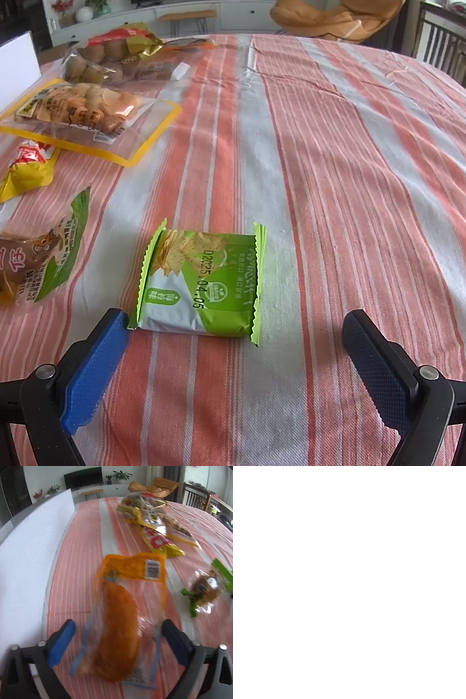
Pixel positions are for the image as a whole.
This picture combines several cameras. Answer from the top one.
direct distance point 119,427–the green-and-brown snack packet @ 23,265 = 9 cm
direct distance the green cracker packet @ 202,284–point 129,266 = 4 cm
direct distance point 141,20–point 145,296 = 289 cm
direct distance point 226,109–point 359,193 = 13 cm
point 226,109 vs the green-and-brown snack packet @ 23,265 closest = the green-and-brown snack packet @ 23,265
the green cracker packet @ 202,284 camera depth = 11 cm
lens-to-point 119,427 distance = 9 cm
